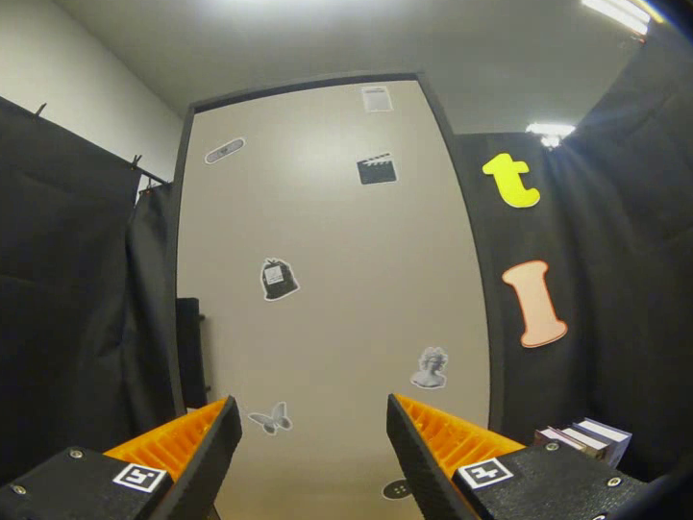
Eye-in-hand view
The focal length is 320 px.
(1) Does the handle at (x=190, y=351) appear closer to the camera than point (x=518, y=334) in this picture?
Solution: yes
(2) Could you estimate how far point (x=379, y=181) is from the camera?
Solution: approx. 0.360 m
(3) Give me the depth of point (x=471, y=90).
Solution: approx. 1.964 m
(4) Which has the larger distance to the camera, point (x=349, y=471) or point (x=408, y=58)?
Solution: point (x=408, y=58)
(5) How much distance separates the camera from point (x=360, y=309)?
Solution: approx. 0.327 m
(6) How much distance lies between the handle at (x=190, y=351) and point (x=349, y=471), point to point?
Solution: approx. 0.250 m
